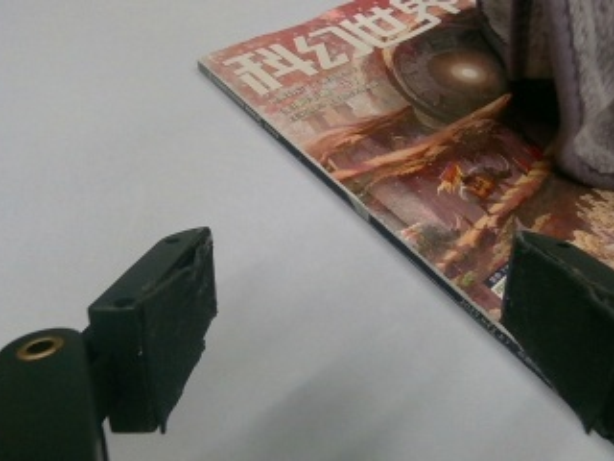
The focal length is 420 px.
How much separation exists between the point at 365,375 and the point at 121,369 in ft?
0.269

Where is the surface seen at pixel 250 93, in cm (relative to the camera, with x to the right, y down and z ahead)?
(-2.9, -7.1, 21.4)

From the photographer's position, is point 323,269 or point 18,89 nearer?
point 323,269

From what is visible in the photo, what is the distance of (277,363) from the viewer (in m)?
0.132

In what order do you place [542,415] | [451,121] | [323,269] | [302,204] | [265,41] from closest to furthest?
[542,415] → [323,269] → [302,204] → [451,121] → [265,41]

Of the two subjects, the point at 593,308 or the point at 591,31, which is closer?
the point at 593,308

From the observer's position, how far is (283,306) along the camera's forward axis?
5.70 inches

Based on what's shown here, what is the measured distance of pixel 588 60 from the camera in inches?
6.40

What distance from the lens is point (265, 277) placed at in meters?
0.152

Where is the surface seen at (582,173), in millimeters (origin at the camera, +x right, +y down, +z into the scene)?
(119, -25, 176)

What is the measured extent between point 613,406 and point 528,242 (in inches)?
1.31

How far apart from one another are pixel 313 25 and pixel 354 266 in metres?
0.174

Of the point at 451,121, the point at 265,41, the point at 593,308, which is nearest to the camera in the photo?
the point at 593,308

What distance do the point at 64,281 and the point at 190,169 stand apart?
0.068m

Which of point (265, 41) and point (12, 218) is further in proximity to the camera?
point (265, 41)

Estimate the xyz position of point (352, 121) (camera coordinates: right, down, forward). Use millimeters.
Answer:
(22, -52, 200)

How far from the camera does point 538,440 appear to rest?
118mm

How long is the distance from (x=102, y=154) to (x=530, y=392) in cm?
19.4

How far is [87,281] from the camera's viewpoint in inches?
5.87

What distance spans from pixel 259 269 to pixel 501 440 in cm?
9.4

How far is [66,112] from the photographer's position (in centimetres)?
20.9

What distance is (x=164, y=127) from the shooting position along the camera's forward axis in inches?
8.01

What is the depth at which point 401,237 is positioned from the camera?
6.21 inches
